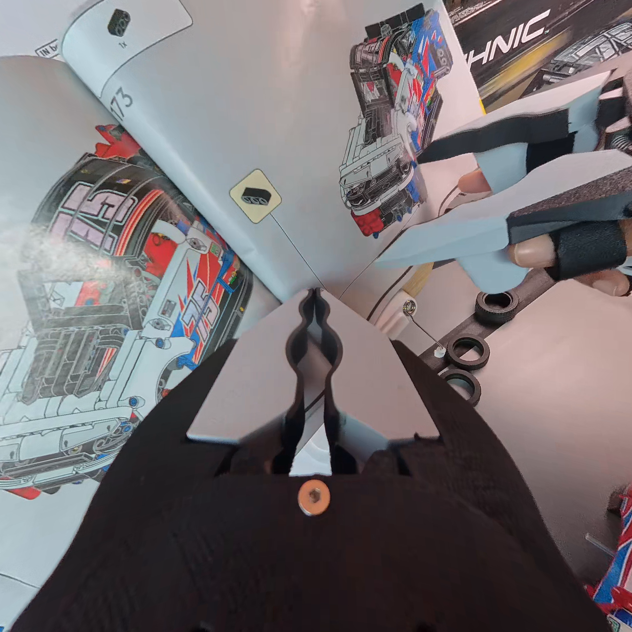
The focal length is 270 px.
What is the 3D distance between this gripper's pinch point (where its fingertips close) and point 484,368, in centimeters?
24.9

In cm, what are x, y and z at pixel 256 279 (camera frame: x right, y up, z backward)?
(-3.2, 2.0, -14.4)

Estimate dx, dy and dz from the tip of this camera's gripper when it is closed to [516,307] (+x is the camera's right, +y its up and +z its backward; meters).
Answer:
(0.232, -0.004, -0.153)

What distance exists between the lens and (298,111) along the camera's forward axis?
0.142m

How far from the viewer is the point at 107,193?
0.107m

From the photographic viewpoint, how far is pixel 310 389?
15.5 cm

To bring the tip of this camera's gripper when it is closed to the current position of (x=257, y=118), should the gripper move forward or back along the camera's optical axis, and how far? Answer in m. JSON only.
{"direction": "back", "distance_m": 0.022}

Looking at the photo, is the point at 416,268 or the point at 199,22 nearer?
the point at 199,22

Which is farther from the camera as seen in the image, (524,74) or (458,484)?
(524,74)

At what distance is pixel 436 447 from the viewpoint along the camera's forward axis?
0.063 meters

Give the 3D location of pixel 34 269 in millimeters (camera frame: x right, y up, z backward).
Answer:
(-108, 18, -102)

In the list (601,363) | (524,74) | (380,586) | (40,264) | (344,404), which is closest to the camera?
(380,586)

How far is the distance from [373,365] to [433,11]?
270 millimetres

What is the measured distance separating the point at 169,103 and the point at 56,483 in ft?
0.562

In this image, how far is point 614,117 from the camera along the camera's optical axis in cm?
12.2

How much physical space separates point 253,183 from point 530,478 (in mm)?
318

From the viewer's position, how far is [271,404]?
0.072 meters

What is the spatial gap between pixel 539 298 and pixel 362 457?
0.362m

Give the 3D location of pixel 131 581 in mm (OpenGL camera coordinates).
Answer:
(-28, -40, -40)

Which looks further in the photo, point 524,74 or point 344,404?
point 524,74

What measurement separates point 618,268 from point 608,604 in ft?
0.660

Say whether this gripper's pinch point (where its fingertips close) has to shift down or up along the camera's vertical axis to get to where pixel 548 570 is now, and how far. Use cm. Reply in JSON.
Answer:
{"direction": "down", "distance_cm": 5.7}

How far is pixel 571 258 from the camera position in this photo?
11.3 centimetres

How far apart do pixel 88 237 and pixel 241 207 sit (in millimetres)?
64

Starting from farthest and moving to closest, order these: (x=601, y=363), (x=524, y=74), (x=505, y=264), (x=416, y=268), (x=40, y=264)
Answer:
1. (x=601, y=363)
2. (x=524, y=74)
3. (x=416, y=268)
4. (x=505, y=264)
5. (x=40, y=264)

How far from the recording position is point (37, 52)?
0.107m

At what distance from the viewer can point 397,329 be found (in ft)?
0.603
